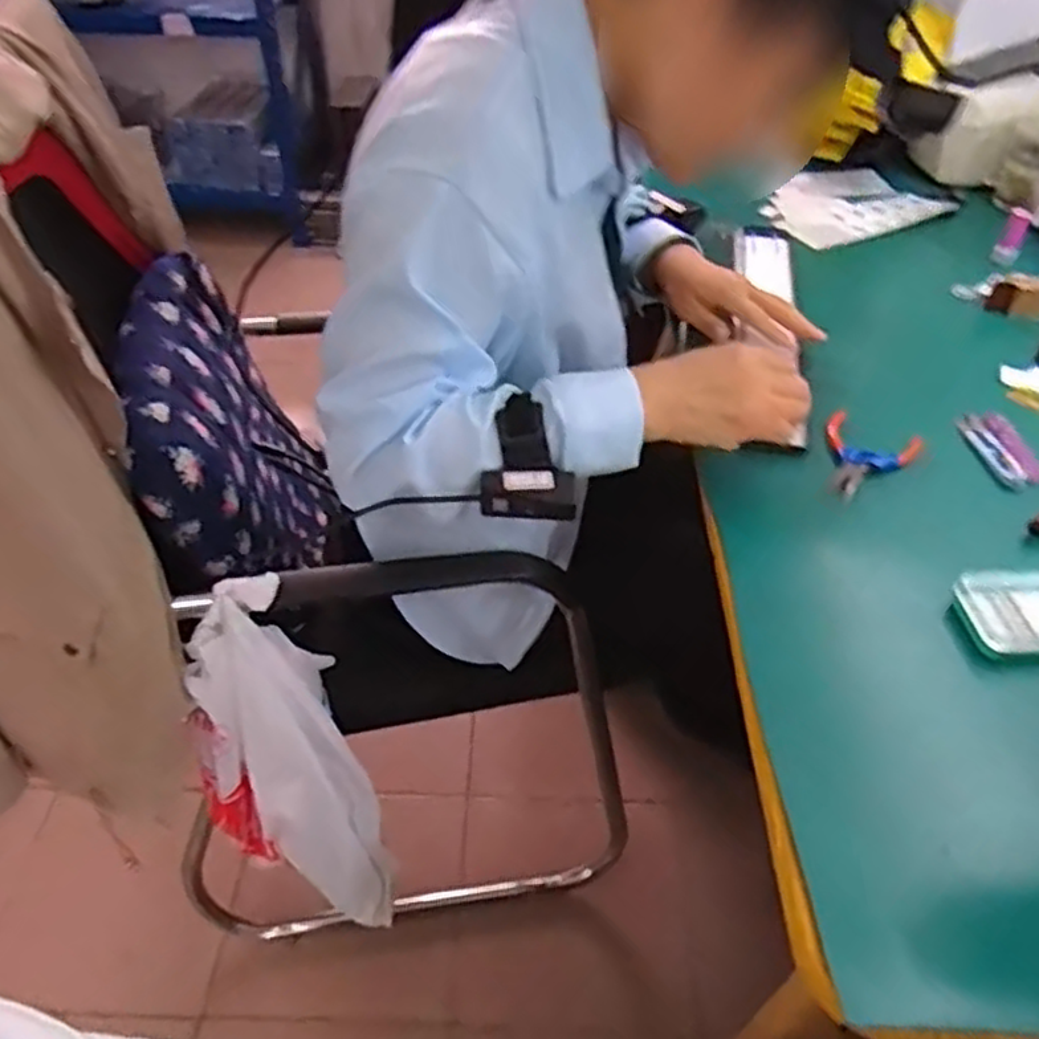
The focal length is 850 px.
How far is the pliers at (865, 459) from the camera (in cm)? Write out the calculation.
Opposite edges: (825, 444), (924, 444)
True size across the line of sight ~ 8.0 cm
Size in the image = 924 - 825 = 99 px
Distance = focal length * true size / size in the image = 850 * 8.0 / 99 = 68.7 cm
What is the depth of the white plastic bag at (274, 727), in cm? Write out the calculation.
Opposite edges: (254, 577), (366, 927)
True size across the line of sight ~ 36.6 cm
Size in the image = sqrt((366 - 254)**2 + (927 - 577)**2) = 367 px
Distance = focal length * true size / size in the image = 850 * 36.6 / 367 = 84.8 cm
